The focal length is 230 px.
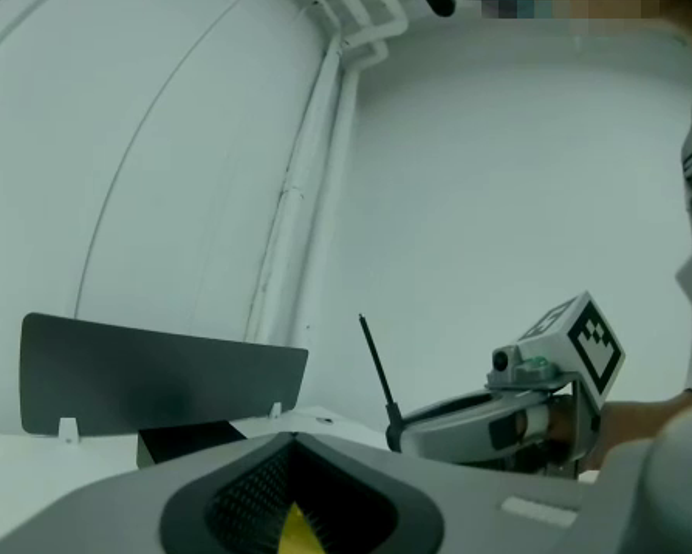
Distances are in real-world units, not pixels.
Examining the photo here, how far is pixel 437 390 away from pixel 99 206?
1158 millimetres

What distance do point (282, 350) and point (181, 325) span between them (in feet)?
1.050

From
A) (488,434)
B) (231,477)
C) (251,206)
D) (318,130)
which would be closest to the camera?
(231,477)

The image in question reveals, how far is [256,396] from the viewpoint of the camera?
60.5 cm

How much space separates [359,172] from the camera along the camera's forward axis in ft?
4.095

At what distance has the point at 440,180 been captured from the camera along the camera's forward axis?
1078 millimetres

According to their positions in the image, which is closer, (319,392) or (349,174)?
(319,392)

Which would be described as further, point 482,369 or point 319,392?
point 319,392

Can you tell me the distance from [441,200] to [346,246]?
1.562 ft

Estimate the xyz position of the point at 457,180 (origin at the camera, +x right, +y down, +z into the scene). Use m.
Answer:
(0.512, -0.443, 1.048)

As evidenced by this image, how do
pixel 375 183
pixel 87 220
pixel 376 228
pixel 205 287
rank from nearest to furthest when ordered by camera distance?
pixel 87 220 < pixel 205 287 < pixel 376 228 < pixel 375 183

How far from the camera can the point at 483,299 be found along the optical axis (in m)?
0.857

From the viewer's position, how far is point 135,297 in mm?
419

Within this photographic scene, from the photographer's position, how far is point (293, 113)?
2.978 ft

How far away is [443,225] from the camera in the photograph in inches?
39.51

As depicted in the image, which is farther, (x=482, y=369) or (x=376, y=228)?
(x=376, y=228)

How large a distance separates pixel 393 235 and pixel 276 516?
1.062 meters

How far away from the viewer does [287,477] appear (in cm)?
7.7

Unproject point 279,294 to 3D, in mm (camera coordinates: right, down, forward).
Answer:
(-210, 54, 721)

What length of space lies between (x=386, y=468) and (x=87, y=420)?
55.7 cm

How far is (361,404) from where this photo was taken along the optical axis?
864 mm

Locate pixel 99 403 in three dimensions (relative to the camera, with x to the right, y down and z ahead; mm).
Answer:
(-460, 228, 246)

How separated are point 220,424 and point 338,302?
28.27 inches
